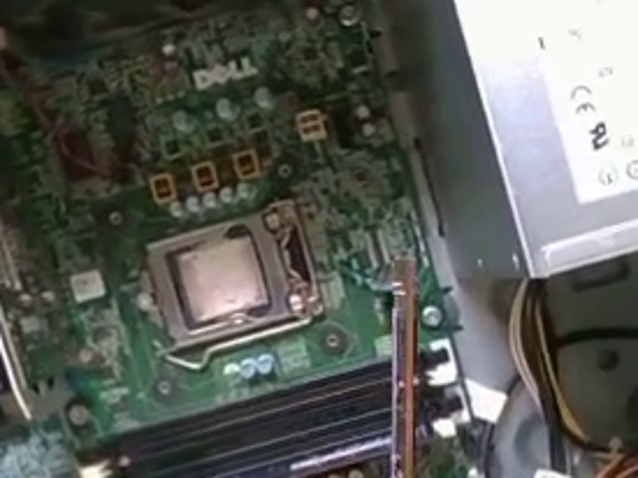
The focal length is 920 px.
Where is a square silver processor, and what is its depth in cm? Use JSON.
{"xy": [237, 279], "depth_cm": 38.8}
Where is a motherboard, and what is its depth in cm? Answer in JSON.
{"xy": [119, 251], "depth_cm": 39.3}
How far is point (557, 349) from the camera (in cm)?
40.1
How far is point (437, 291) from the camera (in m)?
0.394
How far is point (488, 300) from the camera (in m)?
0.402
